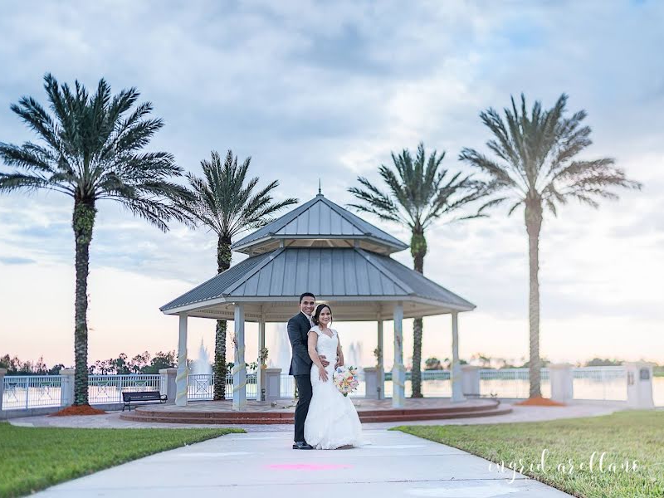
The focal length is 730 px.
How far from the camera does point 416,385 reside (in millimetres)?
31865

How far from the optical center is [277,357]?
41784mm

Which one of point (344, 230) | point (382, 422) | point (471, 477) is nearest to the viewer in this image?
point (471, 477)

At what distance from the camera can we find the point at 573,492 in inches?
276

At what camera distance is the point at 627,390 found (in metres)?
27.3

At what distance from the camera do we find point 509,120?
30.9 m

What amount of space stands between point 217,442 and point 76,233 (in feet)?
53.0

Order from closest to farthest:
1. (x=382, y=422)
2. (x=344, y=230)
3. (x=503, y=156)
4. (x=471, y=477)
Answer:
1. (x=471, y=477)
2. (x=382, y=422)
3. (x=344, y=230)
4. (x=503, y=156)

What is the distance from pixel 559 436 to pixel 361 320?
1613 cm

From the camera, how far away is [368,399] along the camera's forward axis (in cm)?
2697

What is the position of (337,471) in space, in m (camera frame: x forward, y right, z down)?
(8.09, 0.06, 2.47)

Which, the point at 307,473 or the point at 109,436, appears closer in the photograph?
the point at 307,473

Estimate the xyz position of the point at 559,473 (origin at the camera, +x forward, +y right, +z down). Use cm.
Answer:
(817, 255, 251)

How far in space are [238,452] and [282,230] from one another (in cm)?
1417

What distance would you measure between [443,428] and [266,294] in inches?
296

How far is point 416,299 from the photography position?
21181 millimetres

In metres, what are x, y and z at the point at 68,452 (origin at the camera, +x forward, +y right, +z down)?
(10.04, -3.65, 2.82)

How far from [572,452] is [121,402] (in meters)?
21.8

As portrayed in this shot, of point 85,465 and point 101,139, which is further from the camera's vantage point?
point 101,139

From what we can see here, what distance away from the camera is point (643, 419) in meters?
19.2

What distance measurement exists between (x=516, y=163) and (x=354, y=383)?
2265 centimetres

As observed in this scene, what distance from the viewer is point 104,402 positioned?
28306 millimetres

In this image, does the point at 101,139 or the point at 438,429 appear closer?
the point at 438,429
